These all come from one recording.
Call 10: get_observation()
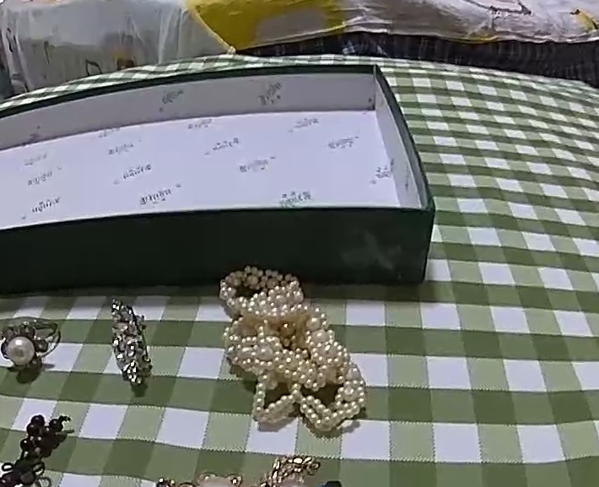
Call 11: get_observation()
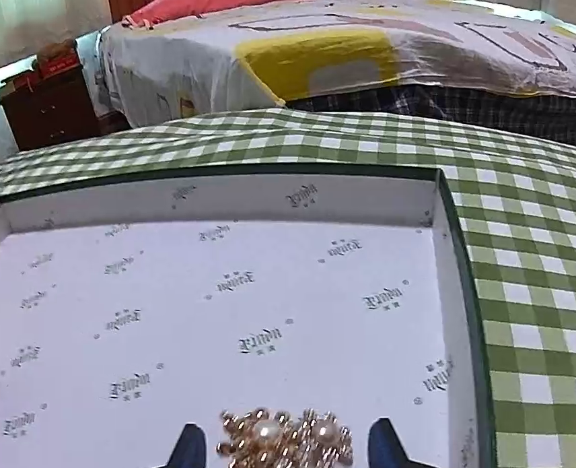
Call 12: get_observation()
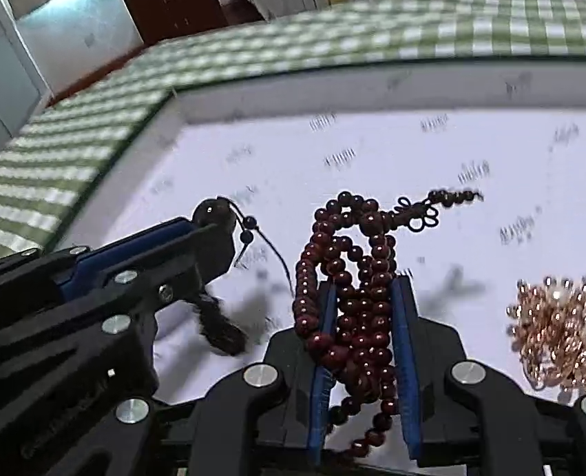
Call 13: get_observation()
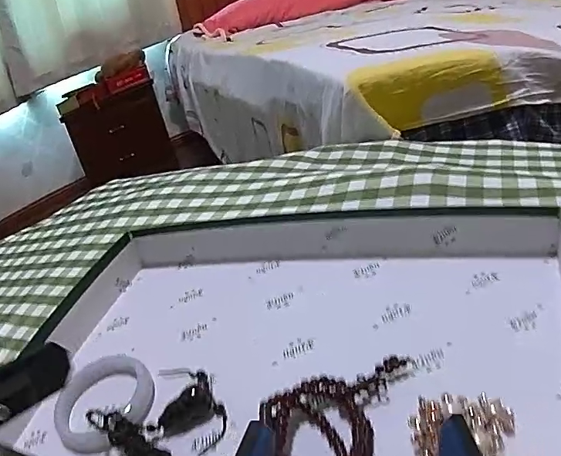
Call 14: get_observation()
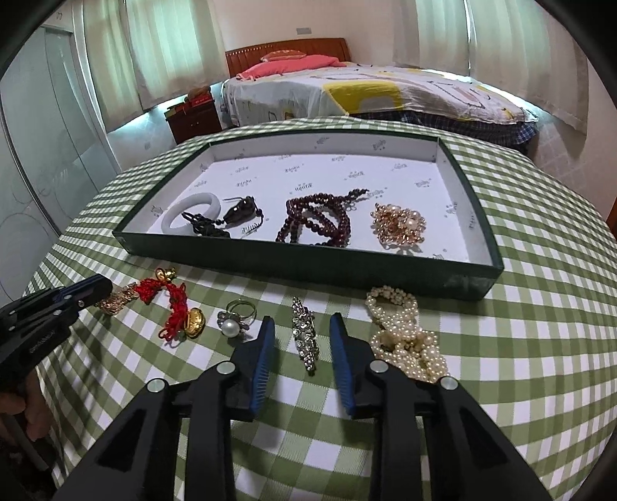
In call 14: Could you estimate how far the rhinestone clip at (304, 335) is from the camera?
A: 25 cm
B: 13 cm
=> B
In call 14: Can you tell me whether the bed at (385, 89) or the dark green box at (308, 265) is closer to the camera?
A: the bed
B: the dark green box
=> B
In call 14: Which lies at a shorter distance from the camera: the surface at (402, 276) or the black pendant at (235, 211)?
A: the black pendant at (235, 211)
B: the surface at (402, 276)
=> B
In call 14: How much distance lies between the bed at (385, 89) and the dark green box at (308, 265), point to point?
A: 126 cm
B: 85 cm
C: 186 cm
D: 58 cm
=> D
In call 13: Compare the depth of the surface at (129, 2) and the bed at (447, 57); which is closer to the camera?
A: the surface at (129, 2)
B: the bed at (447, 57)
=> B
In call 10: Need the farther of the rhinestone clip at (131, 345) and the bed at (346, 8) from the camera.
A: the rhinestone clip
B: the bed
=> B
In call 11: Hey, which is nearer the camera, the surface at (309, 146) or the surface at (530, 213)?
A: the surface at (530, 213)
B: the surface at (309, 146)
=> A
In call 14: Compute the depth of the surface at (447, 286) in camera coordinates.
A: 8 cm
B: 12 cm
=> B
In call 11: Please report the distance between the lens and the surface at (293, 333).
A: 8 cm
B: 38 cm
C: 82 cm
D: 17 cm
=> D
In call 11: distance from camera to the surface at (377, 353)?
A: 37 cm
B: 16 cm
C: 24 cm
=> B
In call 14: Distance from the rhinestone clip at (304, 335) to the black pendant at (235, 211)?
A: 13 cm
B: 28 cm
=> A
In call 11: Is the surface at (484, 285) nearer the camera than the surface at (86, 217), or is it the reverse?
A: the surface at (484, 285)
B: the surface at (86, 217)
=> A
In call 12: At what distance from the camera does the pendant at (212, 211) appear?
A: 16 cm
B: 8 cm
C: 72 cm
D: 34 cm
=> A
